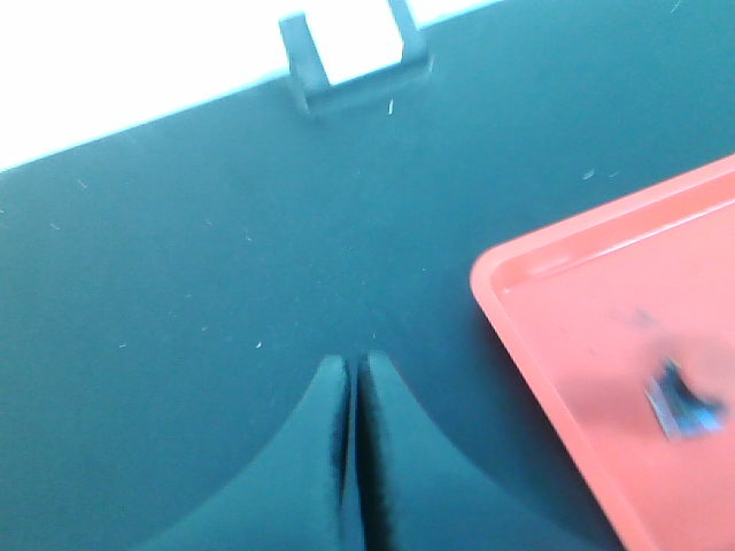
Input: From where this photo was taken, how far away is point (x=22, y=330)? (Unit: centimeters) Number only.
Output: 52.1
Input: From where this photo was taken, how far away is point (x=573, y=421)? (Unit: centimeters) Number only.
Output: 35.6
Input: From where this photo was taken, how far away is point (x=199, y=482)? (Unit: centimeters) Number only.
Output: 40.8
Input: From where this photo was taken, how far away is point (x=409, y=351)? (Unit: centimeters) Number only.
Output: 44.1
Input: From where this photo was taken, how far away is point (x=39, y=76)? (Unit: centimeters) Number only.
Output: 62.3
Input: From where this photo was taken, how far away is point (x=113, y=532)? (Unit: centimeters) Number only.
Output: 39.6
